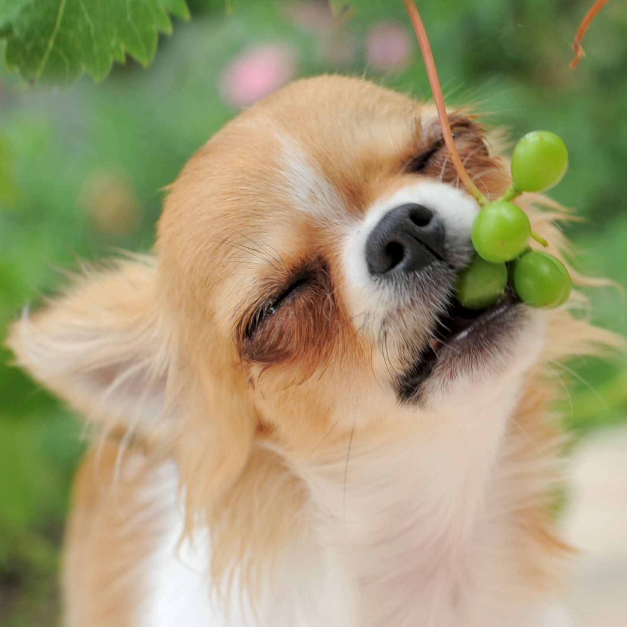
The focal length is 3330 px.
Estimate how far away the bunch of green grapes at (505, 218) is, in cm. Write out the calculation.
Edges: (536, 130), (535, 308)
Real size ≈ 3.2 cm
Apparent size = √((536 - 535)² + (308 - 130)²) = 178 px
Distance from the camera = focal length × real size / apparent size = 3330 × 3.2 / 178 = 59.9 cm
